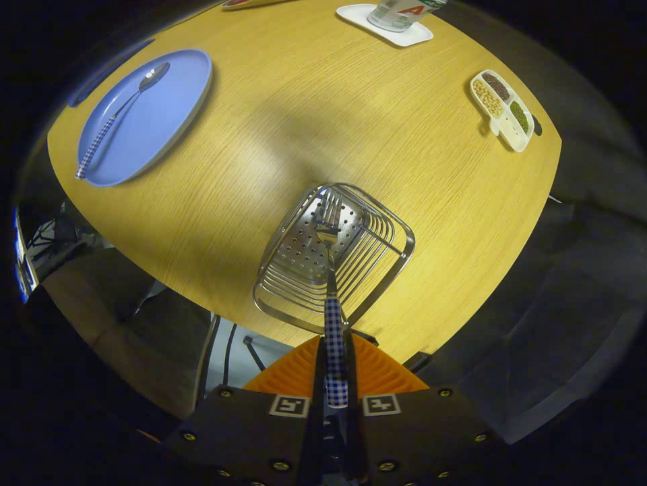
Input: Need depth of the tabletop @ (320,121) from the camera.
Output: roughly 18.9 centimetres
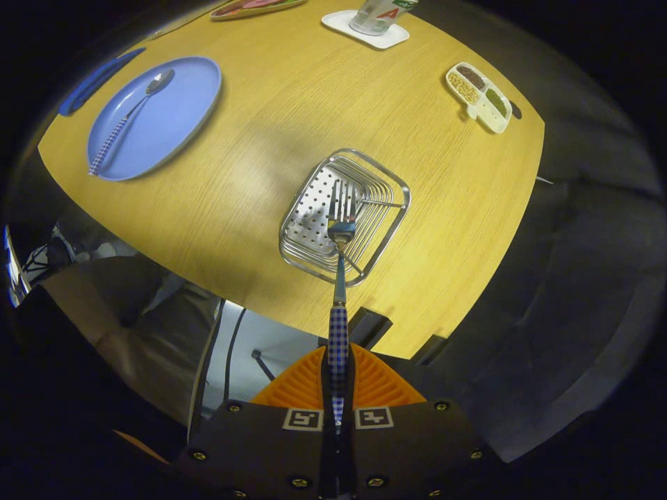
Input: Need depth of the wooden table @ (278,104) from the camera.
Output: roughly 20.7 centimetres
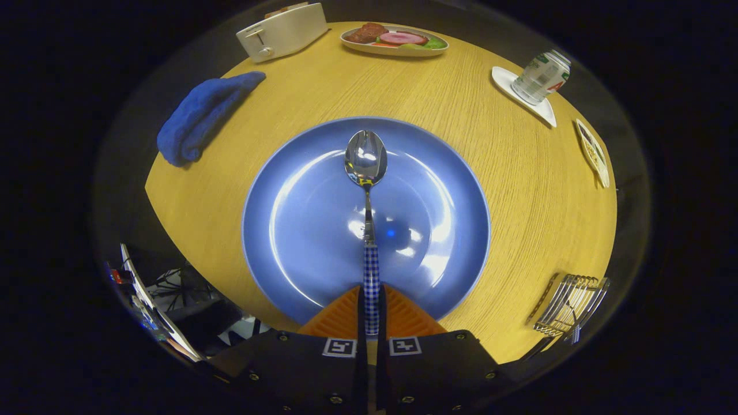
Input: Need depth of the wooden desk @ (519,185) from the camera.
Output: roughly 16.2 centimetres
